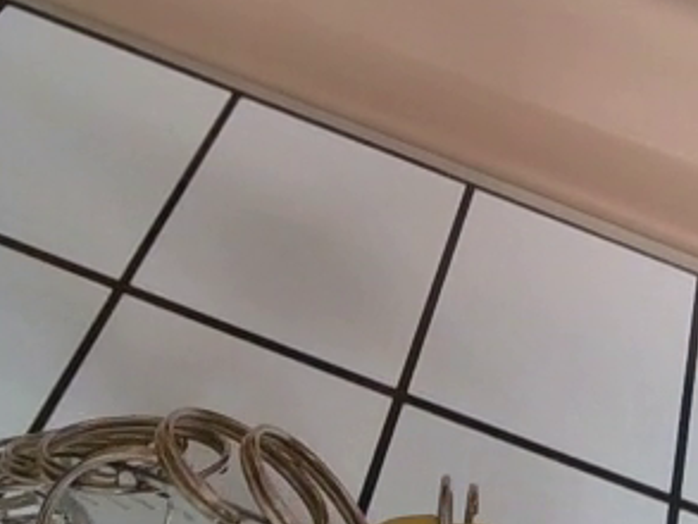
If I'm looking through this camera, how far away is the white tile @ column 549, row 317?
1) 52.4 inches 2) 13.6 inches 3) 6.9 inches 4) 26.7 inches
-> 2
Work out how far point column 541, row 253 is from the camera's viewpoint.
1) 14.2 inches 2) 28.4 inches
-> 1
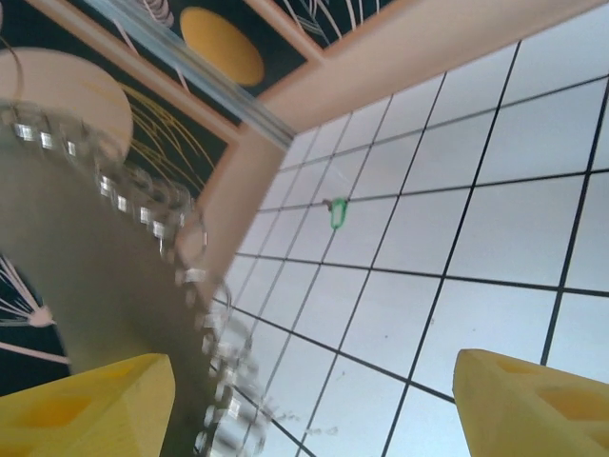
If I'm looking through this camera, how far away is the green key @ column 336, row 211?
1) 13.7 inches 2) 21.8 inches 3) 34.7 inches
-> 2
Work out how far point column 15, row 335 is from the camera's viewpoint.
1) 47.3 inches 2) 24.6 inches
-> 2
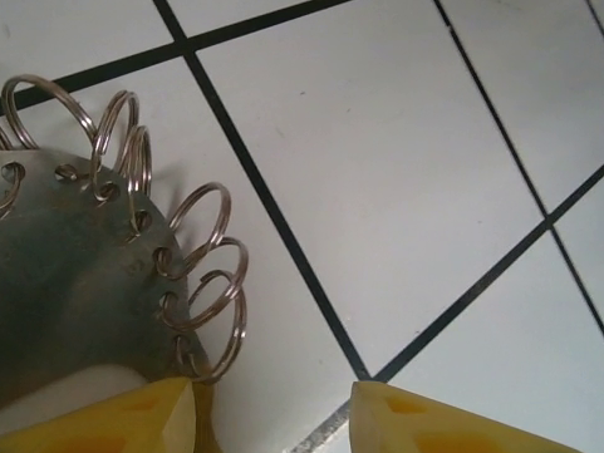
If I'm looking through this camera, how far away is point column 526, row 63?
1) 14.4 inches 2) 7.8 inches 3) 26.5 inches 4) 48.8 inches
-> 2
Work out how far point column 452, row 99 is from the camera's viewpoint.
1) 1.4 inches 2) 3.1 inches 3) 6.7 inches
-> 3
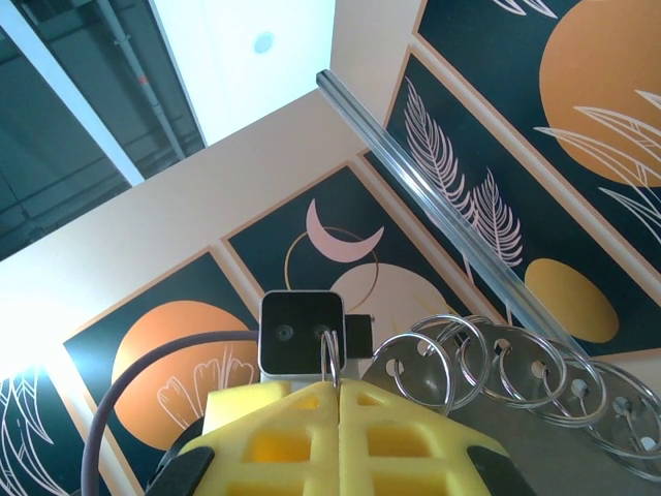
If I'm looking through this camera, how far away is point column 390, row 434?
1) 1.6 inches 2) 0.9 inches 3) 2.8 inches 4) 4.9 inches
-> 3
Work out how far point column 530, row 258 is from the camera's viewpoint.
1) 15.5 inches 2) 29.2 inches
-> 2
